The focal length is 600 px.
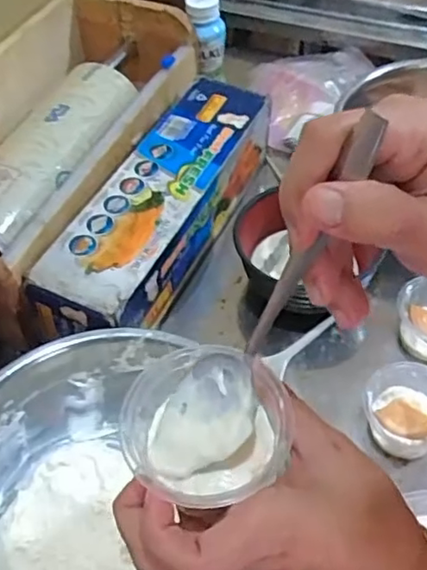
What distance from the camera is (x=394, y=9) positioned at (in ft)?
2.878

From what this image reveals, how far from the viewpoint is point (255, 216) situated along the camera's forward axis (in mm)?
630

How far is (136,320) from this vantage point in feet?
1.793

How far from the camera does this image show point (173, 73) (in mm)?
705

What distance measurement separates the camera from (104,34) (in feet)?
2.501

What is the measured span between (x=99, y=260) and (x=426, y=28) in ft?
2.062

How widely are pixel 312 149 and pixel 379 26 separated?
2.557ft

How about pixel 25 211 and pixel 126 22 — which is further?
pixel 126 22

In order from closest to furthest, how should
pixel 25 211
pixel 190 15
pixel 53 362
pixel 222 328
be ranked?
pixel 53 362
pixel 25 211
pixel 222 328
pixel 190 15

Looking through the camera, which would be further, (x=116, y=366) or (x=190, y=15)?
(x=190, y=15)

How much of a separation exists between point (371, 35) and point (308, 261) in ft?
2.532

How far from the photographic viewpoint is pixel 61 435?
1.713 ft

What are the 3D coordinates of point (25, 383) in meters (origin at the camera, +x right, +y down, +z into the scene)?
(-0.152, 0.079, 0.488)

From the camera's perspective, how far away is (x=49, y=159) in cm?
59.0

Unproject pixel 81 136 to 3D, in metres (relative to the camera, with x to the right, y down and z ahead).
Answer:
(-0.138, -0.155, 0.621)

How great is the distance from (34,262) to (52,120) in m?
0.177

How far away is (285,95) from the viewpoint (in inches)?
32.58

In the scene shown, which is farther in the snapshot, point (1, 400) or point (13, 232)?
point (13, 232)

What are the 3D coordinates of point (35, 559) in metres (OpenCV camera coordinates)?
(-0.125, 0.192, 0.430)

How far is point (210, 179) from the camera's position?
0.597m

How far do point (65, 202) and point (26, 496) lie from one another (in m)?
0.260

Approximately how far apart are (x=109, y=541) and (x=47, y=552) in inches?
1.72

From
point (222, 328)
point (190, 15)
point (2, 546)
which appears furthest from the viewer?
point (190, 15)
